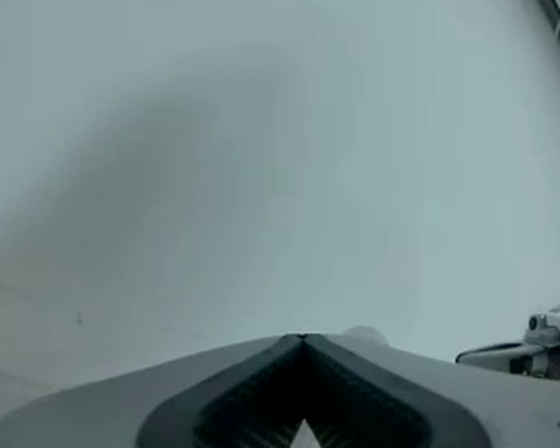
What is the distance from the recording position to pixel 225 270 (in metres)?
0.426

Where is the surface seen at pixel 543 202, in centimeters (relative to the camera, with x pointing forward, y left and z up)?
(96.9, -111.6, 6.7)

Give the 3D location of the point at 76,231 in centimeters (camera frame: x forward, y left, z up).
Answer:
(33.8, 25.9, -1.4)

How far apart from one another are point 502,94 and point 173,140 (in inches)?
40.59

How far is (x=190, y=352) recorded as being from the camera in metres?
0.412

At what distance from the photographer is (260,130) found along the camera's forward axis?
433 millimetres

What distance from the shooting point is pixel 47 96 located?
304 mm

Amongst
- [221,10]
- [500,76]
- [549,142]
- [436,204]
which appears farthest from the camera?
[549,142]

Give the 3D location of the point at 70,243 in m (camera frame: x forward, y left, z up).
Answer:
(0.336, 0.266, -0.029)

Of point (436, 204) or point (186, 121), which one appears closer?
point (186, 121)

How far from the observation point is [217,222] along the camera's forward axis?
1.366ft

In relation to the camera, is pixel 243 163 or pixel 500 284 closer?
pixel 243 163

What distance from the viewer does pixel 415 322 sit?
2.029ft

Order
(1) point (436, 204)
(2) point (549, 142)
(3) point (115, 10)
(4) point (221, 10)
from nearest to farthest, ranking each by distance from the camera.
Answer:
(3) point (115, 10), (4) point (221, 10), (1) point (436, 204), (2) point (549, 142)

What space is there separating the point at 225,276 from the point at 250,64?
1.066ft

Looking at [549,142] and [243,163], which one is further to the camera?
[549,142]

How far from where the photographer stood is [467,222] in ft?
2.260

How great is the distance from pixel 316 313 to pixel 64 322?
38.1cm

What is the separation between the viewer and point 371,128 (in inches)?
20.67

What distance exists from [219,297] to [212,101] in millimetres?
285

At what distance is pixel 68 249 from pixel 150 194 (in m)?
0.127

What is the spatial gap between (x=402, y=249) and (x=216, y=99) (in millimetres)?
457

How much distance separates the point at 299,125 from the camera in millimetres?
459
